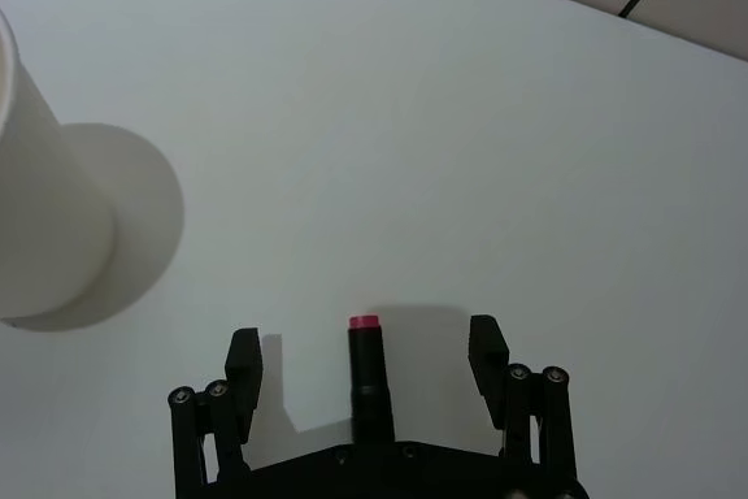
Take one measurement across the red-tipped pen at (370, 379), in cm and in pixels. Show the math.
True span ≈ 1.4 cm
Endpoints: (351, 381), (386, 378)
Apparent span = √((386 − 351)² + (381 − 378)²) = 35 px
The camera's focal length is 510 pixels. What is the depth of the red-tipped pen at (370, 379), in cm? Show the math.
Depth = focal length × true span ÷ apparent span = 510 × 1.4 ÷ 35 = 20.4 cm
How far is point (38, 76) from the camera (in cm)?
24.8
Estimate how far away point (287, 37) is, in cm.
27.1
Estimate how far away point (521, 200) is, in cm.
25.3
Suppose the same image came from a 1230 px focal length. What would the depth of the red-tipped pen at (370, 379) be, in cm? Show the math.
Depth = focal length × true span ÷ apparent span = 1230 × 1.4 ÷ 35 = 49.2 cm
